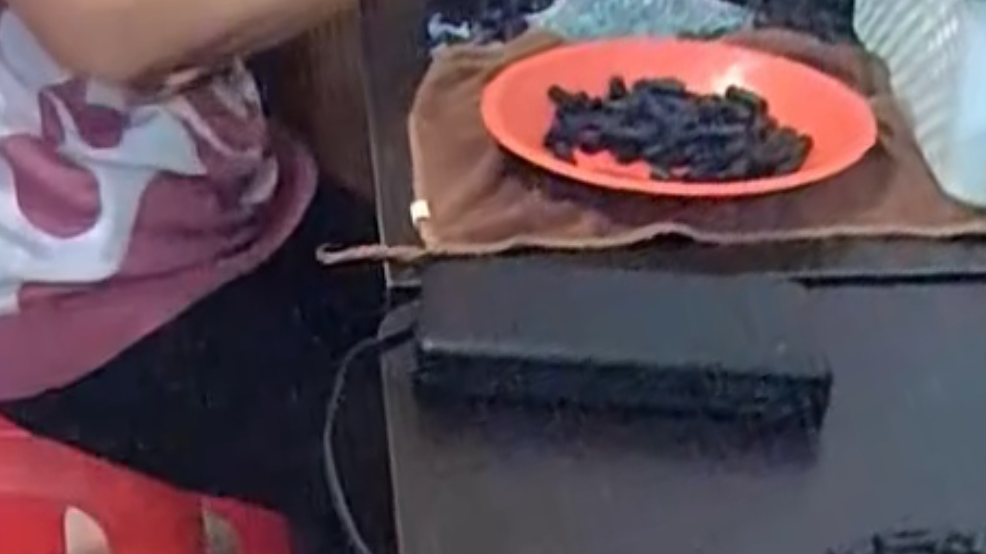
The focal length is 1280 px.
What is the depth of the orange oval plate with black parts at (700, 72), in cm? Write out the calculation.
Edge pixels: (479, 109), (877, 127)
True size ~ 21.6 cm
Apparent size = sqrt((877 - 479)**2 + (127 - 109)**2) = 398 px
Distance = focal length * true size / apparent size = 1280 * 21.6 / 398 = 69.5 cm
